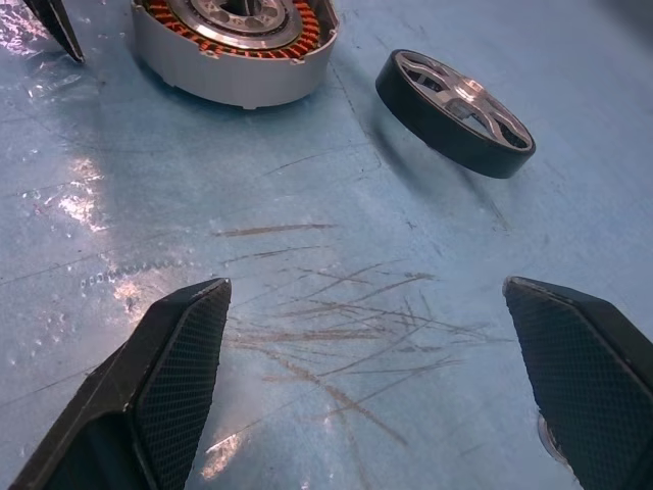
> Determine whether the rotor near (454,113) is positioned at a distance of less than 90 mm from the camera. (Y/N)
N.
> depth from camera for the housing near (236,46)
A rough figure will do.
About 166 mm.
> Range to point (392,228)? A rough figure will do.
It's roughly 177 mm from the lens.
